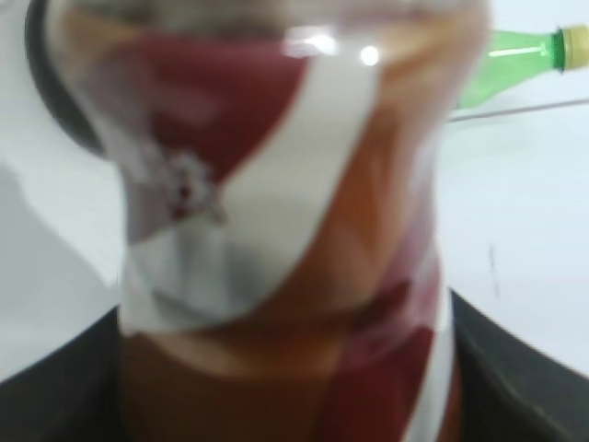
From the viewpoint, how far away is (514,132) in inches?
9.82

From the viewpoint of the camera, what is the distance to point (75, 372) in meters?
0.071

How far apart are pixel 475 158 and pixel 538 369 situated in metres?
0.199

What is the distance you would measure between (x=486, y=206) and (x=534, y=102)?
0.062 meters

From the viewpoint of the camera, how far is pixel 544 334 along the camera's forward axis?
0.243 m

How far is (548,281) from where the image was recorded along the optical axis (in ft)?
0.806

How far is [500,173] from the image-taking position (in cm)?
25.0

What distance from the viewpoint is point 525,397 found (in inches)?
2.52

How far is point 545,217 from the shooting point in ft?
0.807

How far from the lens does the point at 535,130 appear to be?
0.814 ft

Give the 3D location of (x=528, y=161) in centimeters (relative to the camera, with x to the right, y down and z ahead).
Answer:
(12.7, -2.3, 24.8)

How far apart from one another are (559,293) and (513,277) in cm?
2.4

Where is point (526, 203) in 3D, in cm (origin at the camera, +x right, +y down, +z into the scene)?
(12.5, -0.1, 24.8)

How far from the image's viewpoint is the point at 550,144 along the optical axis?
0.811ft

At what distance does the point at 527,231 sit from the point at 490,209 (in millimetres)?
23

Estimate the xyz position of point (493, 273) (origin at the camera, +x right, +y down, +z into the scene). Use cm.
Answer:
(10.9, 3.9, 25.2)
